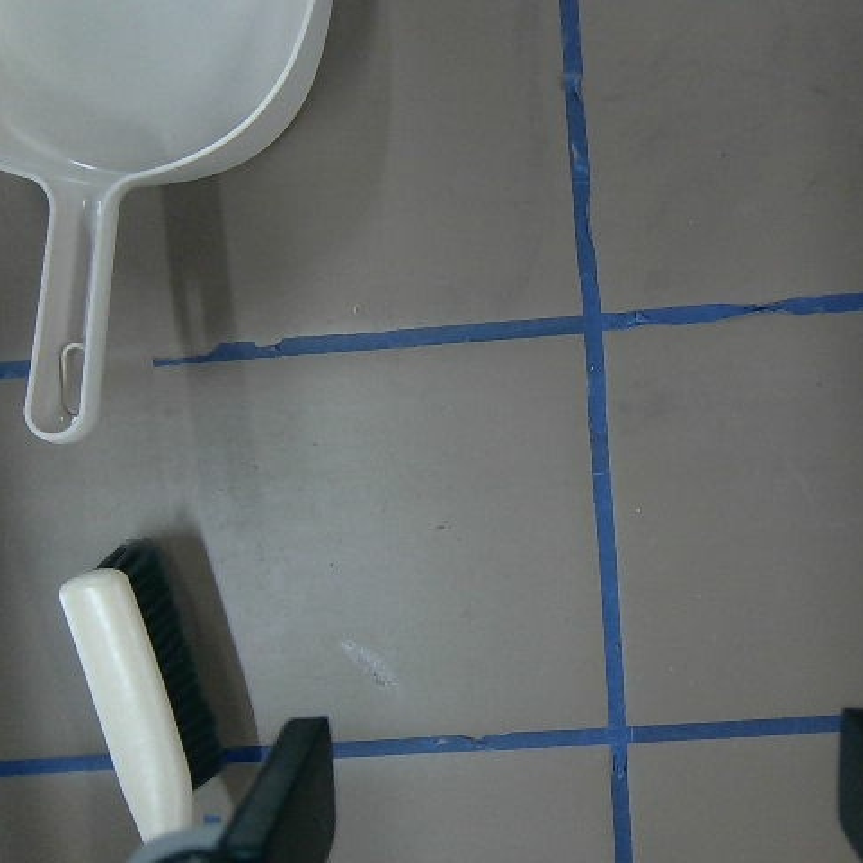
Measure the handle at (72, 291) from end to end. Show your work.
True size ≈ 13.0 cm
Edge pixels: (57, 443), (84, 185)
Size in pixels = √((84 - 57)² + (443 - 185)²) = 259 px
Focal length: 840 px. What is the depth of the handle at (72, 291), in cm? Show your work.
Distance = focal length × true size / size in pixels = 840 × 13.0 / 259 = 42.2 cm
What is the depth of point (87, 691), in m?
0.499
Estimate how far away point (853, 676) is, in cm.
47.7
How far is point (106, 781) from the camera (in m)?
0.505
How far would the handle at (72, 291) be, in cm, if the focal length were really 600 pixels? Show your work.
Distance = focal length × true size / size in pixels = 600 × 13.0 / 259 = 30.1 cm
